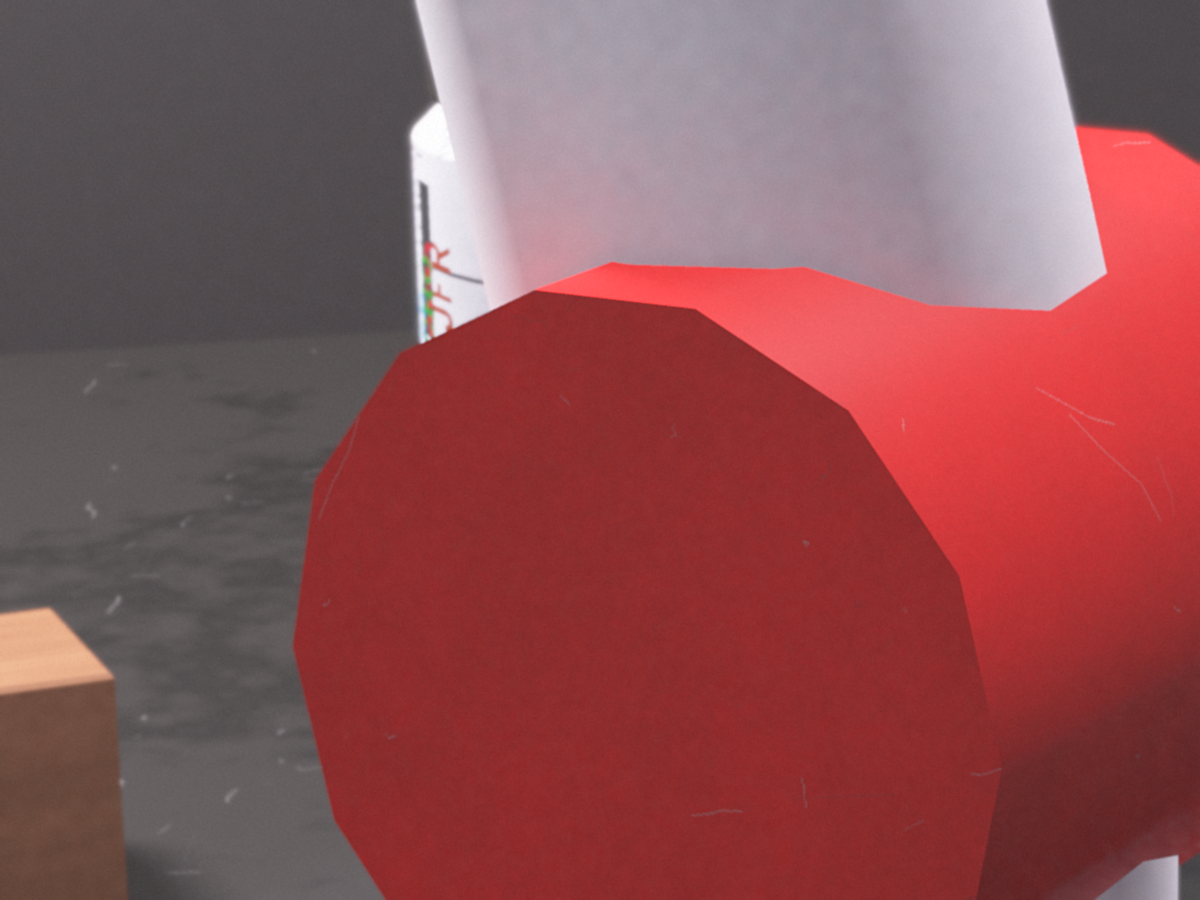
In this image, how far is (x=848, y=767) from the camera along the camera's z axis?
48.2cm

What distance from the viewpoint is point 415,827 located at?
51.5cm

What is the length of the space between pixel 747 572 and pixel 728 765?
2.1 cm

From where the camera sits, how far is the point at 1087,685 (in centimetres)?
48.5

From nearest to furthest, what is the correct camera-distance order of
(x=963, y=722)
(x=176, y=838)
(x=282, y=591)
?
(x=963, y=722)
(x=176, y=838)
(x=282, y=591)

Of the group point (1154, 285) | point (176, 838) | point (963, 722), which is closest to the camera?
point (963, 722)

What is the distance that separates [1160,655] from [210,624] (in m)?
0.45

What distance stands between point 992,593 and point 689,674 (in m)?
0.03

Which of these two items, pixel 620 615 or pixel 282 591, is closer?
pixel 620 615

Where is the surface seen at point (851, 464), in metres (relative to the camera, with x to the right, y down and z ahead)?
(0.024, 0.001, 0.473)

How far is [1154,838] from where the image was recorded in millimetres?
514

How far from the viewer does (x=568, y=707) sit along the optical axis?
50.0cm

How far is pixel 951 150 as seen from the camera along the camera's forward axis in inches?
19.64

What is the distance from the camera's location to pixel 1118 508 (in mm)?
494

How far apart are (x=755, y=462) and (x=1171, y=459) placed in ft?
0.16

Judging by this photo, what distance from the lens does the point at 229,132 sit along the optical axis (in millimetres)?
1263

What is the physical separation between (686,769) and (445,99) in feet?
0.25

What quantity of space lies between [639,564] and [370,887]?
11.93 inches

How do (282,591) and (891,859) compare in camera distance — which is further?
(282,591)

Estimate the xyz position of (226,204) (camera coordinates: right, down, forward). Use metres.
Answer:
(-0.096, -0.063, 1.267)

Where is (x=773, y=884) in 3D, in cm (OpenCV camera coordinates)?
(1.7, 4.3, 49.0)

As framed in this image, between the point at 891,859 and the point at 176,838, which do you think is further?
the point at 176,838

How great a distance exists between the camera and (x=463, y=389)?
49.8 cm
